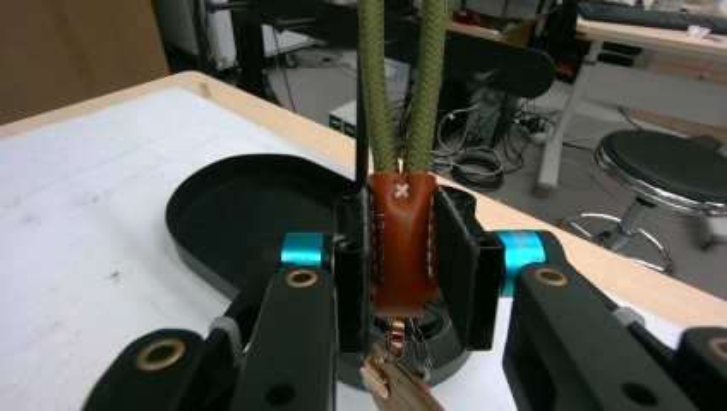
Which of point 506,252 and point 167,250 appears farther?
point 167,250

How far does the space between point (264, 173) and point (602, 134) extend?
217.5cm

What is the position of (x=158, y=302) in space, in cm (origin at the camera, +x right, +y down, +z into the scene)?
(-15.7, 7.5, 28.4)

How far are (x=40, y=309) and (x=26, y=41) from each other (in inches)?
61.53

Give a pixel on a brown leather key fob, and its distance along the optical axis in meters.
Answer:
(403,249), 0.101 meters

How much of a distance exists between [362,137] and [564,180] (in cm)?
164.5

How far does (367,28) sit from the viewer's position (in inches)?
3.76

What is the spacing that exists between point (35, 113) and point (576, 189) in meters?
2.209

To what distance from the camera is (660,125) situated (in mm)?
2054

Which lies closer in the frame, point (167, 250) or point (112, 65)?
point (167, 250)

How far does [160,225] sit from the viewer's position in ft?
1.141

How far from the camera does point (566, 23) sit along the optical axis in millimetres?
2371

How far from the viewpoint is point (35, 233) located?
0.331 m

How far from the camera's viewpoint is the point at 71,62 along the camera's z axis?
143.5cm

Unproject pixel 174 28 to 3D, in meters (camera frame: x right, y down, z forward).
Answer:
(-0.940, -0.881, 1.842)

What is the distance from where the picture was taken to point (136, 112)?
0.510 m

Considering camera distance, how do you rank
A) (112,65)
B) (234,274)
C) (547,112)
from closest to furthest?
1. (234,274)
2. (112,65)
3. (547,112)

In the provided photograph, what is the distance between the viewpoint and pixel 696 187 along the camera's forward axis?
2.734 feet
